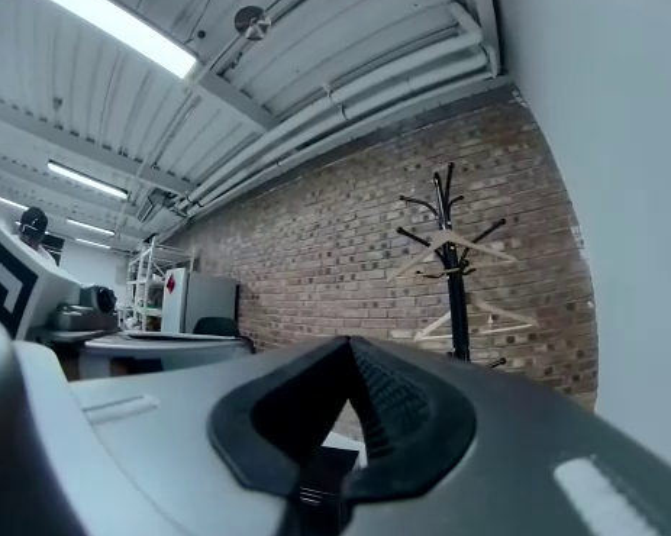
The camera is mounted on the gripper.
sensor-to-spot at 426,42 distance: 917mm.
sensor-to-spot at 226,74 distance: 1192mm.
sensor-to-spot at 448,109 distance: 1084mm.
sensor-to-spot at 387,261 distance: 1256mm.
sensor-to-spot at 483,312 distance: 926mm.
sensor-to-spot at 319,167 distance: 1697mm.
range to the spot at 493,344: 882mm.
